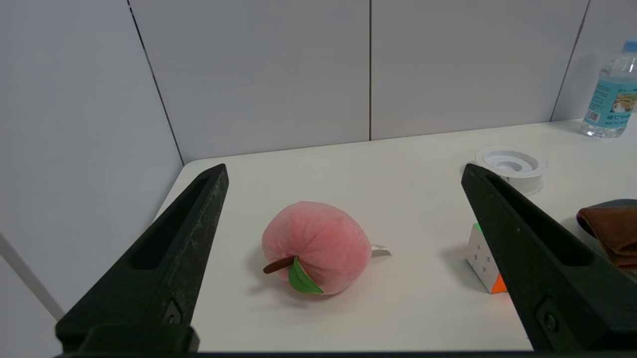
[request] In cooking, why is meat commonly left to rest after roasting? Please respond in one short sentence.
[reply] Resting helps the meat retain its juices when it is carved.
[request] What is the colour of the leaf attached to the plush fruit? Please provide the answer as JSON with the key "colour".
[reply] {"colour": "green"}
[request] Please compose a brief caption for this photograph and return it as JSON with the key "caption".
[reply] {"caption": "A plush peach rests on a white table between the dark fingers of a gripper, with assorted items to the right."}
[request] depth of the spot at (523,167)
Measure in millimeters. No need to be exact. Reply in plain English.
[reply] 501 mm or so.
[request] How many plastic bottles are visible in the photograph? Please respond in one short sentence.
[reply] There is one plastic bottle visible.
